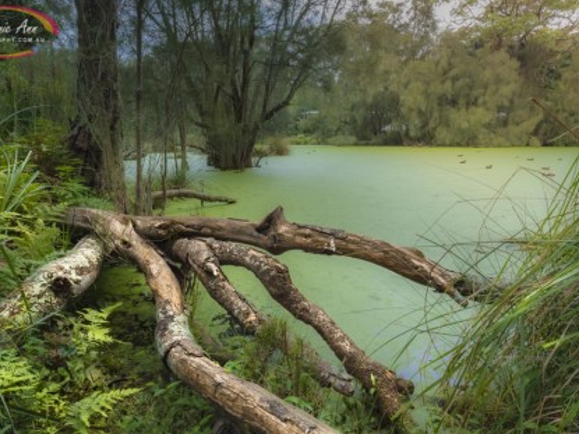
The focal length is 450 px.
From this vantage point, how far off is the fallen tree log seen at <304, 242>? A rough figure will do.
290 cm
